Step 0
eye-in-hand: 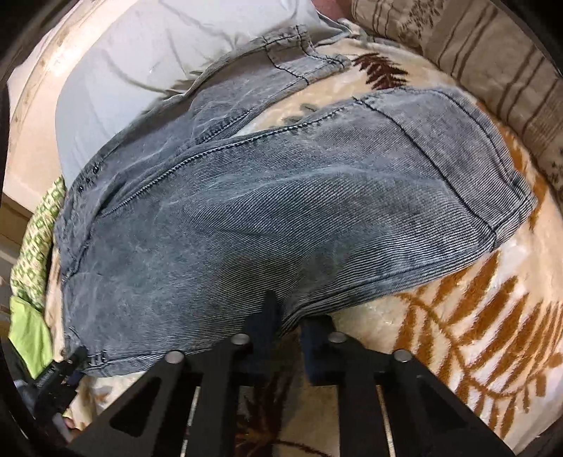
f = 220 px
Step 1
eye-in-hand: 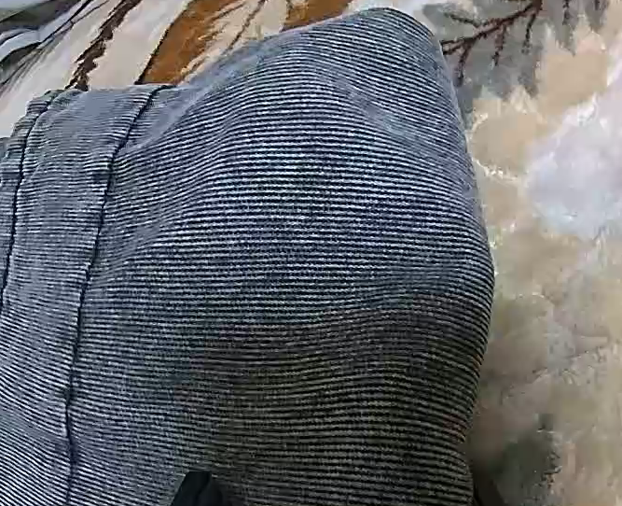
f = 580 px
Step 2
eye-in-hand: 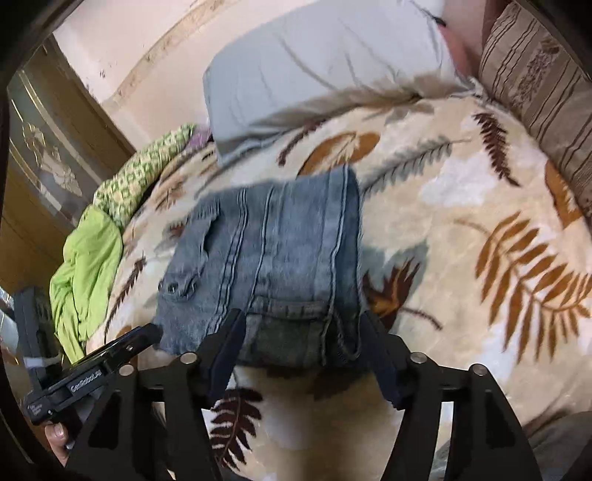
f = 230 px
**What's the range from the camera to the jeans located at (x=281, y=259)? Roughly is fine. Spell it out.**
One hundred ninety millimetres.

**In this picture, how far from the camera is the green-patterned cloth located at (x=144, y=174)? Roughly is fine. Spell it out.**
Six hundred seven millimetres.

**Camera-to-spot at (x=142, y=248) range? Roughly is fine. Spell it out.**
Four hundred sixty millimetres.

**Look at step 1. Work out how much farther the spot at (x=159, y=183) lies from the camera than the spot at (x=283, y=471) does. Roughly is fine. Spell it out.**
Forty-six millimetres.

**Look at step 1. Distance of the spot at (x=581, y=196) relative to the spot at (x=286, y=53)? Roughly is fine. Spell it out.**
Eighty-nine millimetres.

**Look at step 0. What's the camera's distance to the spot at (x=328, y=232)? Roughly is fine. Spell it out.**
One hundred nineteen millimetres.

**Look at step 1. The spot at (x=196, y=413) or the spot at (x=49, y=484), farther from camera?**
The spot at (x=49, y=484).

